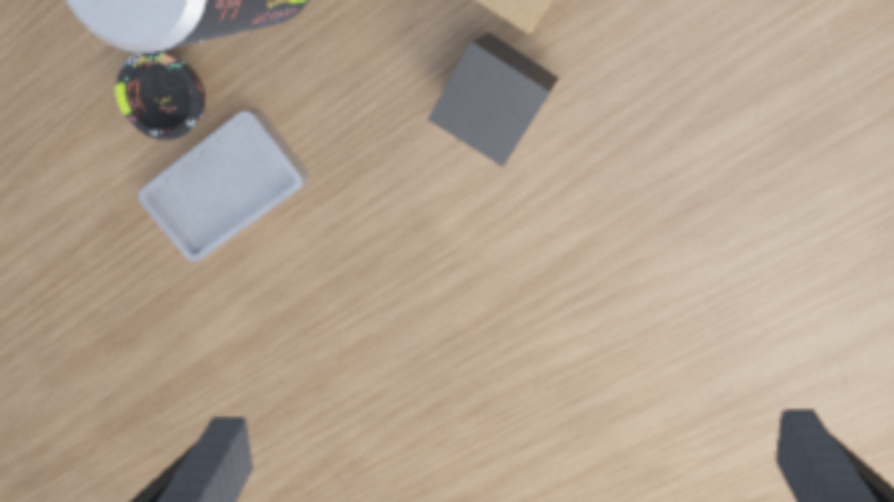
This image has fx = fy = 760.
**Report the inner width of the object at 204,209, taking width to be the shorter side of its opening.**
About 0.046 metres.

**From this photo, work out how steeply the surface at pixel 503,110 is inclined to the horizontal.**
About 0°.

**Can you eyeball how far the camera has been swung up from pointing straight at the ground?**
About 26°.

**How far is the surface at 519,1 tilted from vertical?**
About 90°.

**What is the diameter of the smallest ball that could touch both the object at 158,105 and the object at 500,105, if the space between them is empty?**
About 0.138 metres.

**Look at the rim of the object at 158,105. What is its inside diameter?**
About 0.041 metres.

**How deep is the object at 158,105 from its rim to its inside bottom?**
About 0.017 metres.

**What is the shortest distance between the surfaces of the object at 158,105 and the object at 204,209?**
About 0.009 metres.

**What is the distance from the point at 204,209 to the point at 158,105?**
About 0.067 metres.

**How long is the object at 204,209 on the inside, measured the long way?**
About 0.090 metres.

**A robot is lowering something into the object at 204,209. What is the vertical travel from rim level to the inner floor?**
About 0.008 metres.

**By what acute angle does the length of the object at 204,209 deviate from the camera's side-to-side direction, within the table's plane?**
About 37°.

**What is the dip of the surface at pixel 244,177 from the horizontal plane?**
About 0°.

